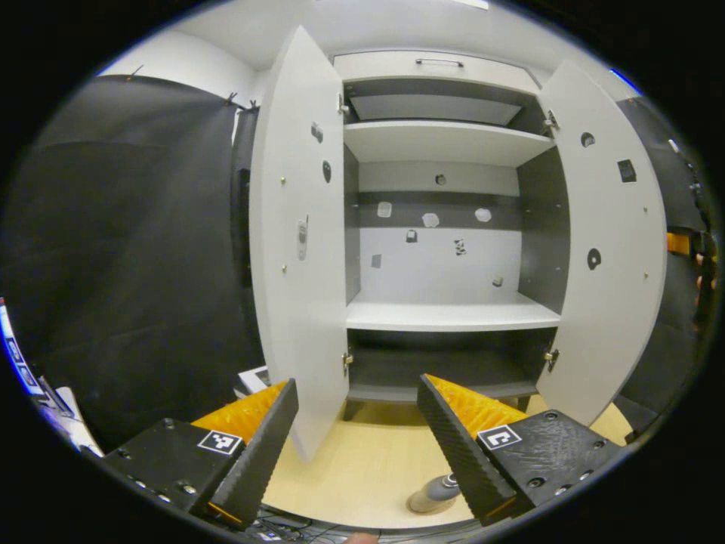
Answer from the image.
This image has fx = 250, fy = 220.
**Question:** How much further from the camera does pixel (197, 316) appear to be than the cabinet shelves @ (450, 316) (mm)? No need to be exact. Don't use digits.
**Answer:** three hundred thirteen millimetres

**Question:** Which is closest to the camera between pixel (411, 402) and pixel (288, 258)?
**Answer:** pixel (288, 258)

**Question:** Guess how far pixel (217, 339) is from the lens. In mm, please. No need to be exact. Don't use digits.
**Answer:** eight hundred forty millimetres

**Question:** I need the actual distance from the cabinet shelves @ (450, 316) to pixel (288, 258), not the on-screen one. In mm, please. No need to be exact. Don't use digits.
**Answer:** three hundred fifty millimetres

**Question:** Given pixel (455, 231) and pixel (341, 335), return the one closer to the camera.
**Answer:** pixel (341, 335)

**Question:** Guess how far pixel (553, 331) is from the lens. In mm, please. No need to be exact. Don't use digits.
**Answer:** three hundred sixty-nine millimetres

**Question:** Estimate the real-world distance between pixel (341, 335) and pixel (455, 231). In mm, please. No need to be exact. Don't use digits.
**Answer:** four hundred fifty-three millimetres

